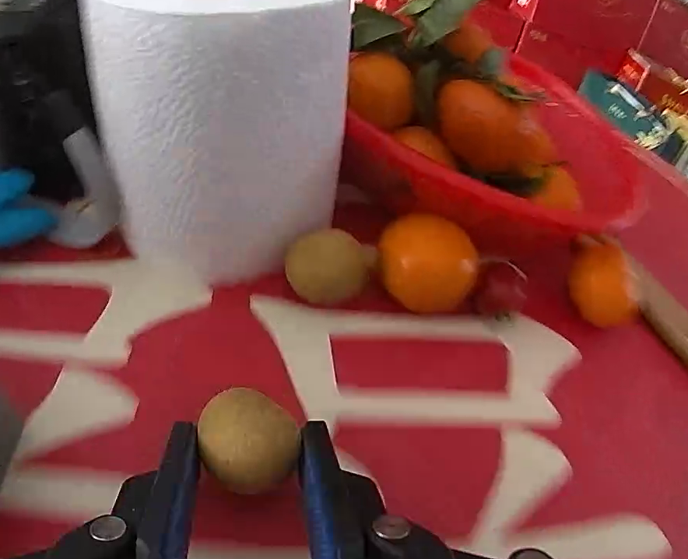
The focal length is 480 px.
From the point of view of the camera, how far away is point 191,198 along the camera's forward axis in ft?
0.42

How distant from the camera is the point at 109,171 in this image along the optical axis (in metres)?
0.14

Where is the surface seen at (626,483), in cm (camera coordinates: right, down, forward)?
(11.0, 7.2, 14.5)

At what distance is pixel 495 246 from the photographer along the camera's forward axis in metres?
0.18

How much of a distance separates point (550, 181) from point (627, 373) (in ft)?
0.28

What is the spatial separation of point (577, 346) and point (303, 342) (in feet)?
0.38

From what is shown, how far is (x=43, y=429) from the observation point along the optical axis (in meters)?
0.11

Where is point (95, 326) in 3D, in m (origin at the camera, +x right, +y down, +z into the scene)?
(-0.080, 0.015, 0.140)

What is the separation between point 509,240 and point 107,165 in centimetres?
14.3

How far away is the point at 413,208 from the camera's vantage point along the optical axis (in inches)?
7.00

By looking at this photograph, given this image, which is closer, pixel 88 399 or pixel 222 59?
pixel 222 59

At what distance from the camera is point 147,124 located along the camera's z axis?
4.39 inches

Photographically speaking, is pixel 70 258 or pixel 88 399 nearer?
pixel 88 399

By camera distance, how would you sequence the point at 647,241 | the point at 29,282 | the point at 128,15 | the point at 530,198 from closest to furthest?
the point at 128,15 → the point at 29,282 → the point at 530,198 → the point at 647,241

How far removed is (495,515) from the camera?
0.13 metres

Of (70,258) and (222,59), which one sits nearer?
(222,59)

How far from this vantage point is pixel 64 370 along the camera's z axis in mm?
127

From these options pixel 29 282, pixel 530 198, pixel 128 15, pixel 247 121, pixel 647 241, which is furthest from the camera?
pixel 647 241

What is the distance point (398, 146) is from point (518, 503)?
11.9cm

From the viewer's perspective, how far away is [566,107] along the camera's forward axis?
23.9 cm

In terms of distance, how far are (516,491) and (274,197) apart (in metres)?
0.12

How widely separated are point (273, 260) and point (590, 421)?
13.3 centimetres

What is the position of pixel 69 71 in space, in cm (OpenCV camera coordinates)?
(-8.6, -7.1, 12.8)
